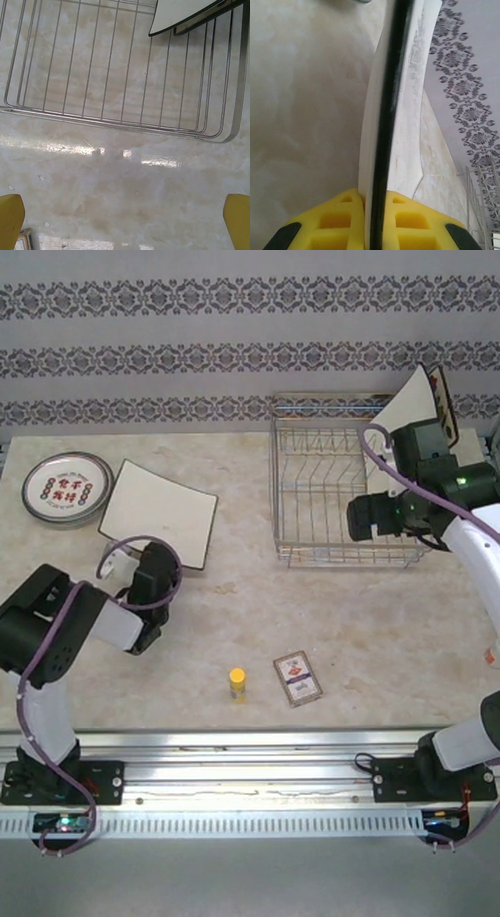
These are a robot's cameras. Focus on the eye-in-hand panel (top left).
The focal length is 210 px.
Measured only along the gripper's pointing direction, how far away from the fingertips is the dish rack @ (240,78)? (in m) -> ~0.183 m.
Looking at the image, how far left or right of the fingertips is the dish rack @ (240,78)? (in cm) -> 14.5 cm right.
